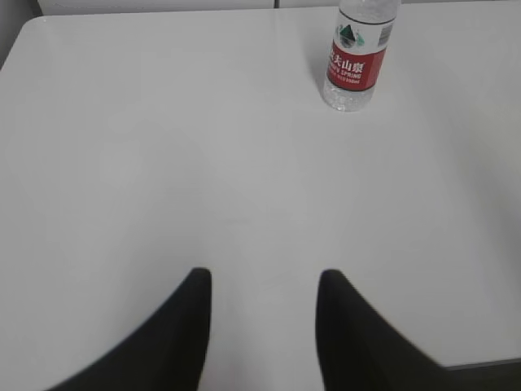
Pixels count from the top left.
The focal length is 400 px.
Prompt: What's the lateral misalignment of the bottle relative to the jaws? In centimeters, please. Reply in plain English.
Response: 10.1 centimeters right, more or less.

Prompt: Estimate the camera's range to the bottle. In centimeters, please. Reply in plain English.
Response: That's 41.1 centimeters.

